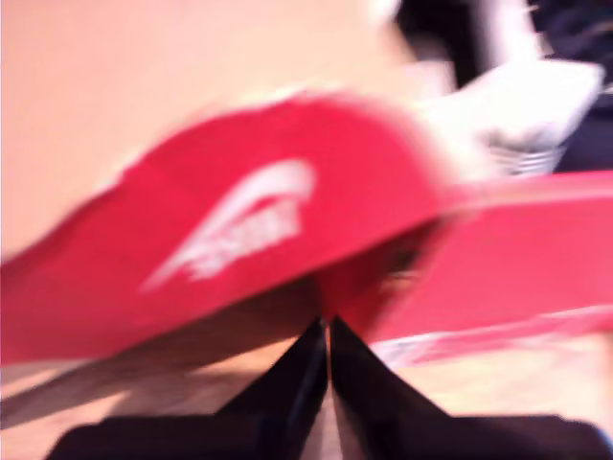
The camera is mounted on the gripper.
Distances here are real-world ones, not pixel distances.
Q: Please give distance of the point at (489, 358) from the point at (248, 344).
A: 3.9 inches
Q: What's the depth to the point at (489, 358)?
A: 7.0 inches
Q: i need the depth for the point at (263, 352)
A: 6.7 inches
Q: How far into the scene is the point at (248, 344), counting from the camera?
A: 6.8 inches
Q: Report the depth difference of the point at (262, 366) with respect to the point at (340, 356).
A: 2.5 inches
Q: Depth reading at the point at (252, 318)?
A: 7.0 inches
Q: what's the real distance the point at (170, 388) to the point at (252, 318)
A: 1.6 inches
Q: i need the depth for the point at (170, 388)
A: 6.2 inches
